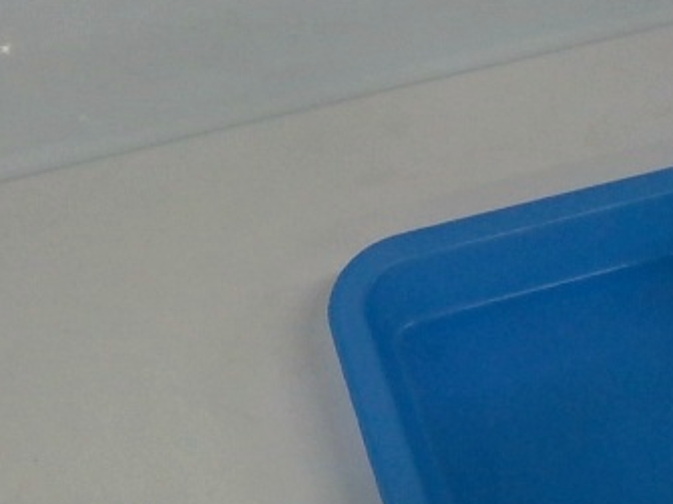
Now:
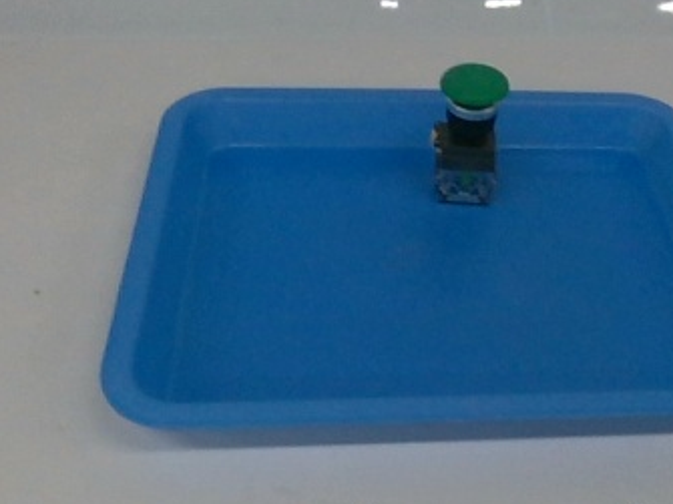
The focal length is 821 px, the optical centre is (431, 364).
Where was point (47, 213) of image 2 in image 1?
[172, 324]
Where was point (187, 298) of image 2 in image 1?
[423, 413]
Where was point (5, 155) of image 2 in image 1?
[72, 247]
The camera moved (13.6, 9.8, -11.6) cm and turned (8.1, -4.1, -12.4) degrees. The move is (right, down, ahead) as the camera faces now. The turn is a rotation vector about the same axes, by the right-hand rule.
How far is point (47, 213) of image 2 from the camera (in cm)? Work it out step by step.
In image 1: (172, 324)
Lens distortion: small
With the camera's turn undone = (172, 324) rotated by (-8.1, 4.1, 12.4) degrees = (237, 392)
Shift in x = 237 − 47 = 190 px
Pixels from centre = 237 − 431 = -194 px
Depth = (focal length × move right − pixels from centre × move ahead) / shift = (821 × 13.6 − (-194) × (-11.6)) / 190 = (11165.6 − 2250.4) / 190 = 8915.2 / 190 = 46.9 cm
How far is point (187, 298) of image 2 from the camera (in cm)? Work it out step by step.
In image 1: (423, 413)
Lens distortion: small
With the camera's turn undone = (423, 413) rotated by (-8.1, 4.1, 12.4) degrees = (459, 534)
Shift in x = 459 − 187 = 272 px
Pixels from centre = 459 − 431 = 28 px
Depth = (focal length × move right − pixels from centre × move ahead) / shift = (821 × 13.6 − 28 × (-11.6)) / 272 = (11165.6 − (-324.8)) / 272 = 11490.4 / 272 = 42.2 cm
